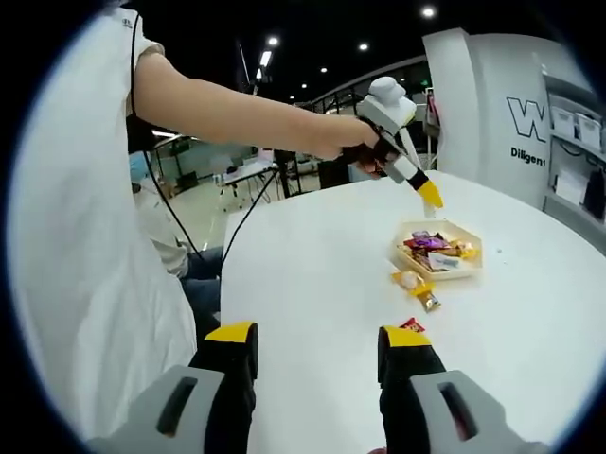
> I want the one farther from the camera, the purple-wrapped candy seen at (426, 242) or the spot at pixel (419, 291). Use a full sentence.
Of the two, the purple-wrapped candy seen at (426, 242) and the spot at pixel (419, 291), the farther is the purple-wrapped candy seen at (426, 242).
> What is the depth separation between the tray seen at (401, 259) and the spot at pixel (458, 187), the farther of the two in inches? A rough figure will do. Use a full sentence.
The distance from the camera to the spot at pixel (458, 187) exceeds that to the tray seen at (401, 259) by 14 inches.
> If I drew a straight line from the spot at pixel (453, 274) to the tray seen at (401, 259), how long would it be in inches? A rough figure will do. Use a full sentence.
From the spot at pixel (453, 274) to the tray seen at (401, 259) it is 4 inches.
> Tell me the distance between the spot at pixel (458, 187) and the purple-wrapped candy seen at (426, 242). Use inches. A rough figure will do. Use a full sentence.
The spot at pixel (458, 187) and the purple-wrapped candy seen at (426, 242) sit about 25 inches from each other.
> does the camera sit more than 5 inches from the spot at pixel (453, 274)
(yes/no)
Yes
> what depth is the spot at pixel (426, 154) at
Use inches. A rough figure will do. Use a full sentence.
The spot at pixel (426, 154) has a depth from the camera of 84 inches.
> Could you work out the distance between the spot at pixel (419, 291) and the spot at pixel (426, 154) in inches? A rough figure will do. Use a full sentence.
distance from the spot at pixel (419, 291) to the spot at pixel (426, 154) is roughly 100 inches
